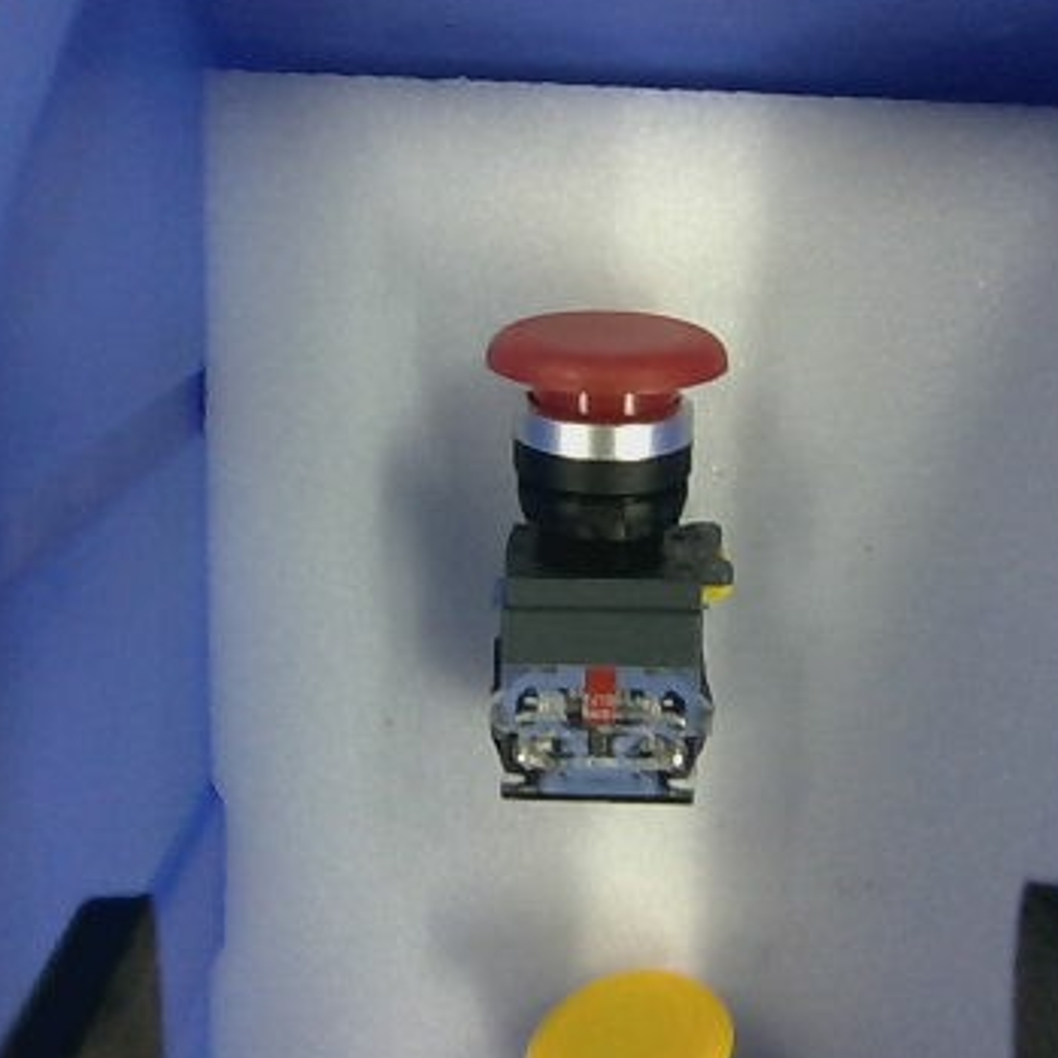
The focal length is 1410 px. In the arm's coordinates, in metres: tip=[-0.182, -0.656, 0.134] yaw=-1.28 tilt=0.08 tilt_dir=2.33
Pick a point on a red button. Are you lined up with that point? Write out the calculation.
Red button: at (607, 368)
Spot straight below the gripper: (579, 718)
Error right in the picture ≈ 0.006 m
Error up in the picture ≈ 0.056 m
Picture right, in the arm's axes = (cos(yaw), sin(yaw)) = (cos(-1.28), sin(-1.28)) = (0.287, -0.958)
Picture up, in the arm's axes = (-sin(yaw), cos(yaw)) = (0.958, 0.287)
Move = error right × picture right + error up × picture up = 0.006 × (0.287, -0.958) + 0.056 × (0.958, 0.287) = (0.055, 0.010) m
New position = tip + move = (-0.182, -0.656) + (0.055, 0.010) = (-0.127, -0.646) m
Distance to move = √(0.055² + 0.010²) = 0.056 m
Lined up (within 0.02 m)? 0.056 ≥ 0.02, so no
